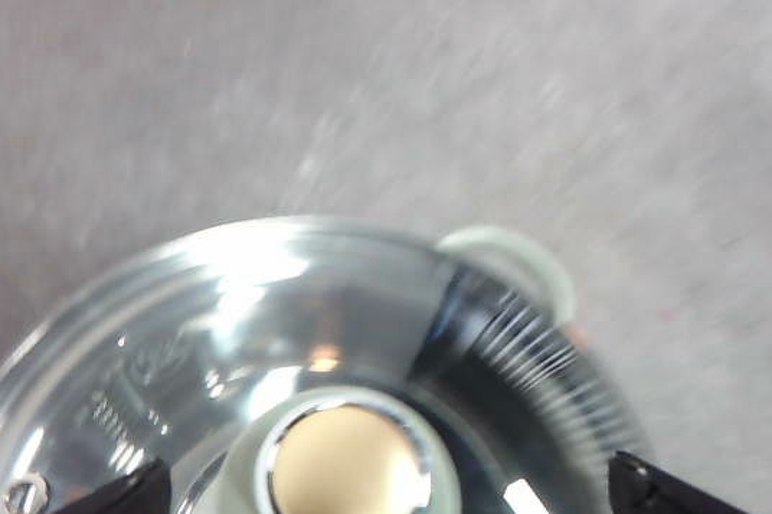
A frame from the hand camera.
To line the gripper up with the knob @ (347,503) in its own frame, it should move 11 mm left and 26 mm down.
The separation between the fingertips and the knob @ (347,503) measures 40 mm.
